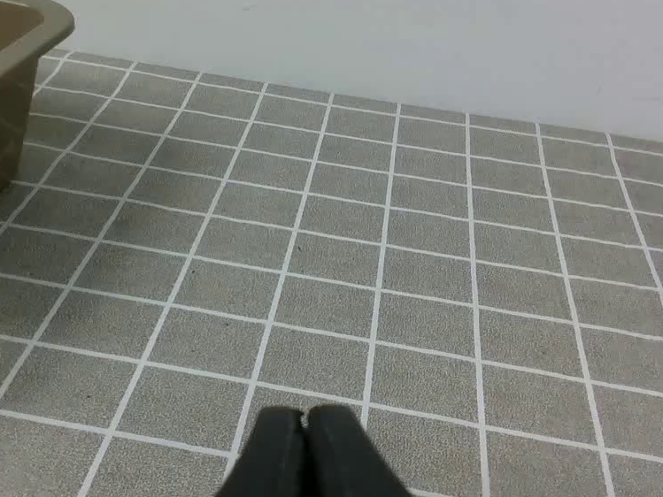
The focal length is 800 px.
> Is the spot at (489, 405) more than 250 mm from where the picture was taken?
yes
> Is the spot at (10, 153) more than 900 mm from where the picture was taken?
no
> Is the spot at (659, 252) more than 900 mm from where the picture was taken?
no
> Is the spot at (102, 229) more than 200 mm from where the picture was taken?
yes
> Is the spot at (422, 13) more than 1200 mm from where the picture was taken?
no
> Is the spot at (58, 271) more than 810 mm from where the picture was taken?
no
